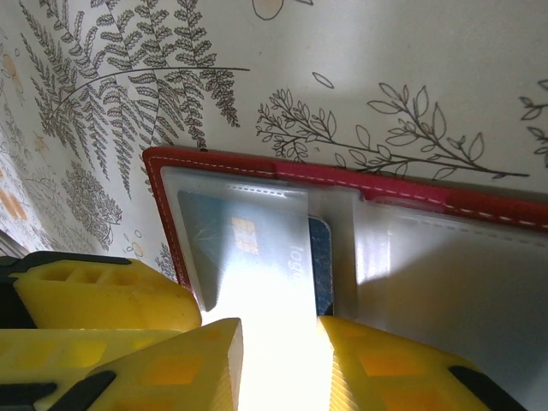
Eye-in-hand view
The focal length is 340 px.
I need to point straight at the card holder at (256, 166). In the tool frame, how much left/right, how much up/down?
You'd move 0.7 centimeters left and 4.3 centimeters up.
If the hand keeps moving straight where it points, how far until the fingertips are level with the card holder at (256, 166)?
Around 1.8 centimeters forward.
